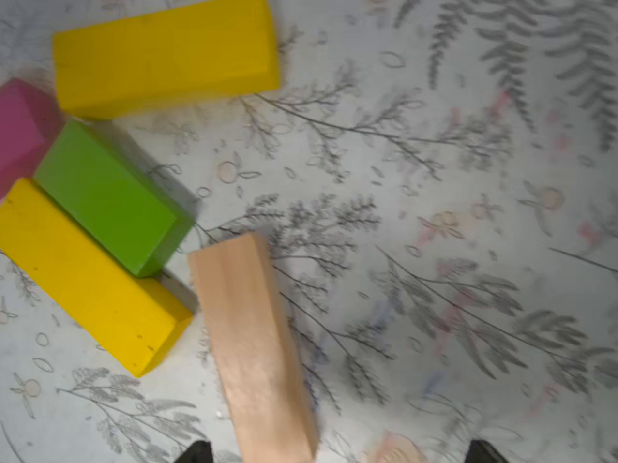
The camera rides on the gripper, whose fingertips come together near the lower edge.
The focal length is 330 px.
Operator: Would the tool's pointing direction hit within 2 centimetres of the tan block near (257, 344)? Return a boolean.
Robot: false
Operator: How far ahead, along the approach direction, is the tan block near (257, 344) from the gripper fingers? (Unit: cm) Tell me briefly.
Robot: About 4.2 centimetres along the axis.
